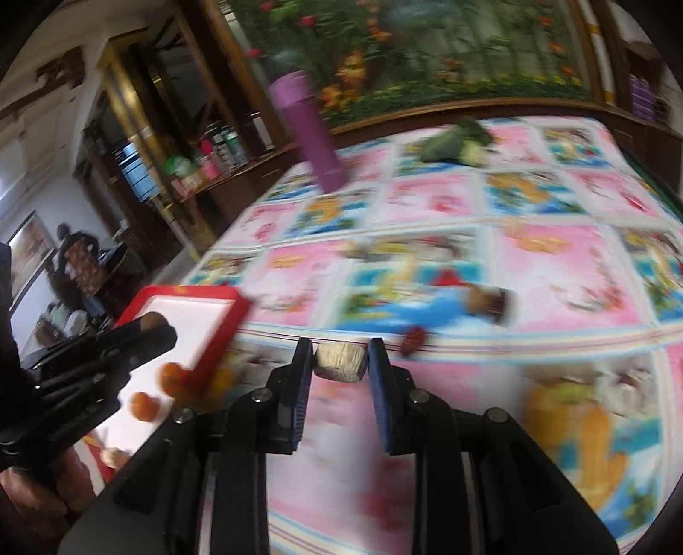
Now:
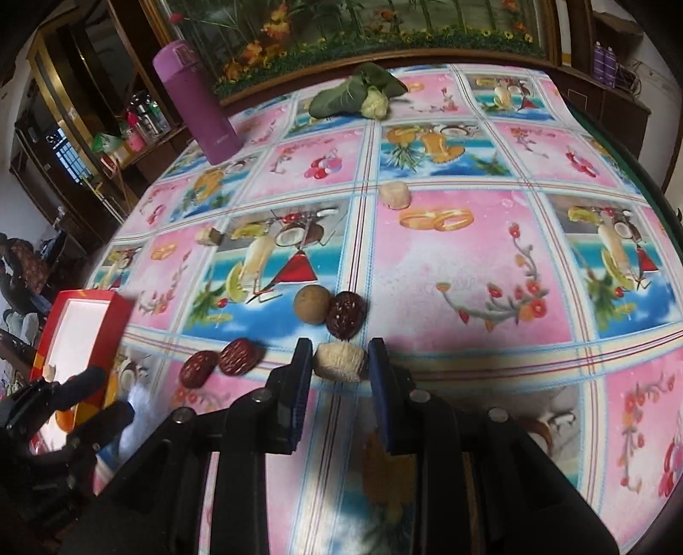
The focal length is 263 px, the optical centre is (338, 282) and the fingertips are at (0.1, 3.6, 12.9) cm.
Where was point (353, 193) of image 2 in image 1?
[476, 224]
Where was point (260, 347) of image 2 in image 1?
[424, 336]
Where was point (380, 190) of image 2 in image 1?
[498, 223]
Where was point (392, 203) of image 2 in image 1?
[510, 233]
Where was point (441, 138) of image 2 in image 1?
[531, 184]
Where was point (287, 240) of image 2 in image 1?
[428, 256]
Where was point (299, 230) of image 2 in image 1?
[438, 249]
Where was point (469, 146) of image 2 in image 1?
[553, 191]
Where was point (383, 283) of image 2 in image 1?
[517, 287]
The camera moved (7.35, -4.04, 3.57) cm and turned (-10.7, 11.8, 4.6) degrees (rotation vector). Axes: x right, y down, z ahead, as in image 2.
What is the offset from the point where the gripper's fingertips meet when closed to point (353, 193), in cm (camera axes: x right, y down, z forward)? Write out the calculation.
In image 1: (476, 224)
Lens distortion: too large to triangulate
Depth ≈ 21.4 cm
Right of the camera ≈ 1.3 cm
Down from the camera ≈ -7.5 cm
From the fingertips = (right, down, depth) - fingertips = (1.3, -7.5, 21.4) - (0.1, 3.6, 12.9) = (1.2, -11.1, 8.5) cm
Would the fingertips close on that exact spot? no
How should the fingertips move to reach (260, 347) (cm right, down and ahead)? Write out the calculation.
In image 1: (424, 336)
Lens distortion: too large to triangulate
Depth ≈ 15.6 cm
Right of the camera ≈ -4.9 cm
Down from the camera ≈ 4.1 cm
From the fingertips = (right, down, depth) - fingertips = (-4.9, 4.1, 15.6) - (0.1, 3.6, 12.9) = (-5.0, 0.5, 2.7) cm
Would the fingertips close on that exact spot? no
